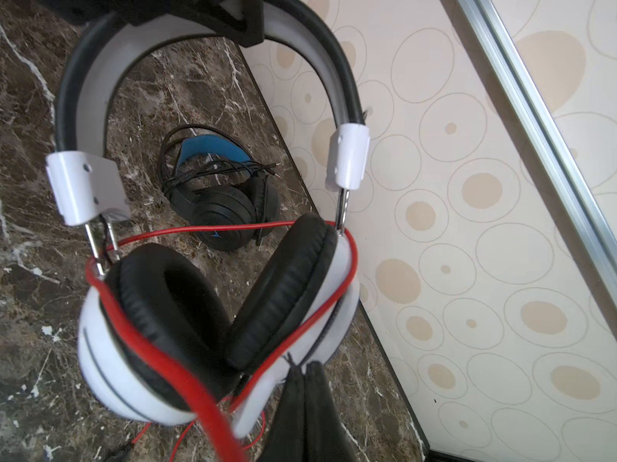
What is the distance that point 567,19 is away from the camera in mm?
328

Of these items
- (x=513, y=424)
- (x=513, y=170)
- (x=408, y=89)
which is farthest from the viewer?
(x=513, y=424)

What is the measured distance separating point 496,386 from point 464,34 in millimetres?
601

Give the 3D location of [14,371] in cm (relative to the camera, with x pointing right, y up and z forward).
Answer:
(-29.8, -13.4, 26.1)

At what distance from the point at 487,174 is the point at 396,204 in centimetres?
16.4

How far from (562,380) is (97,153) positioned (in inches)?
26.93

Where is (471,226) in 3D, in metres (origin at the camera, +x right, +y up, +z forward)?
(0.293, 0.007, 0.470)

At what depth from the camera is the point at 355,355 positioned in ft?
1.865

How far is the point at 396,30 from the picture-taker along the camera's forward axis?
17.75 inches

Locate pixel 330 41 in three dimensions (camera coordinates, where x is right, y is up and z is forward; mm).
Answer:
(12, 99, 144)

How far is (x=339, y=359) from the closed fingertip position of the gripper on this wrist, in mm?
490

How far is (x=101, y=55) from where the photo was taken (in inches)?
4.46

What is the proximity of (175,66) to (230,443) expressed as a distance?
61.0cm

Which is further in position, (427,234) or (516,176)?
(427,234)

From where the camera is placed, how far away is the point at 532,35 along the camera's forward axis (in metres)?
0.351

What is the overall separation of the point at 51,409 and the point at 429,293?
0.602 metres

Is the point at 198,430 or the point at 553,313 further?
the point at 553,313

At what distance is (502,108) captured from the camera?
0.396 m

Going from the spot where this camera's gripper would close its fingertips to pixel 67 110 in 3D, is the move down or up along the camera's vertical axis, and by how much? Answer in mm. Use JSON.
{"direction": "up", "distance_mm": 100}

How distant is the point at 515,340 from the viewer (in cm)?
47.8

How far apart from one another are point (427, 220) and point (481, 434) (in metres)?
0.459

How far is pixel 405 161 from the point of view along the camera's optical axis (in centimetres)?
50.9

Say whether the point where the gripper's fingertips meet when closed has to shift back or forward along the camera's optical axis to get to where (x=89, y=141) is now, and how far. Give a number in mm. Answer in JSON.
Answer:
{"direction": "forward", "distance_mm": 27}

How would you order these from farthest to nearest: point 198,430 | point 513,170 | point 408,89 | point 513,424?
1. point 513,424
2. point 408,89
3. point 513,170
4. point 198,430

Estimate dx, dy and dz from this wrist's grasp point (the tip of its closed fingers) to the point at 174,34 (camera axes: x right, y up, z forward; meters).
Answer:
(-0.065, 0.142, 0.034)

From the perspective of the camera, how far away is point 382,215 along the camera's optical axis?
57.4 centimetres

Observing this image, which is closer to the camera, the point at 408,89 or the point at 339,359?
the point at 408,89
